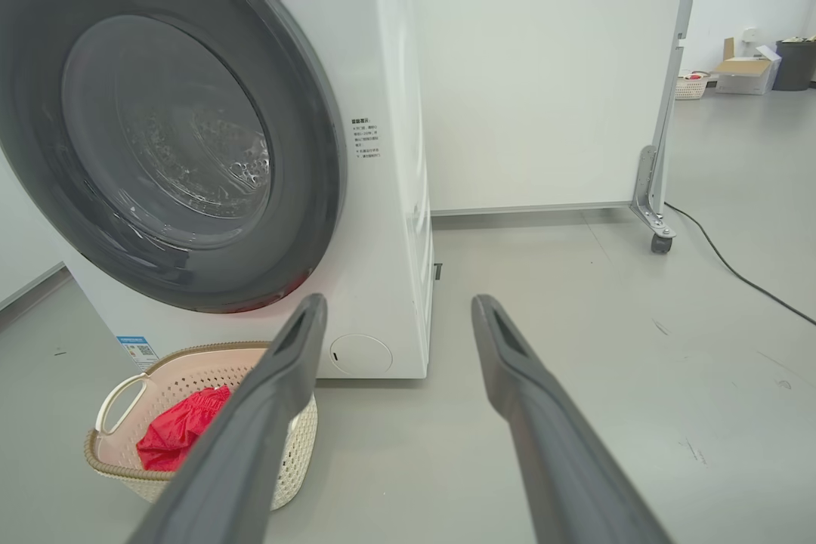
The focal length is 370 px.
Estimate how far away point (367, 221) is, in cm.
48.3
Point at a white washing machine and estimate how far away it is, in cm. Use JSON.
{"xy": [205, 127], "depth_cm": 47.5}
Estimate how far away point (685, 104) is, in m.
2.146
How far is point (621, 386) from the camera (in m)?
0.603
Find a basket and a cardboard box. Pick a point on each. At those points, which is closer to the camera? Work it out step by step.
Basket: at (214, 365), depth ≈ 62.4 cm
Cardboard box: at (745, 72), depth ≈ 218.1 cm
Comparison: 62.4 < 218.1
Closer: basket
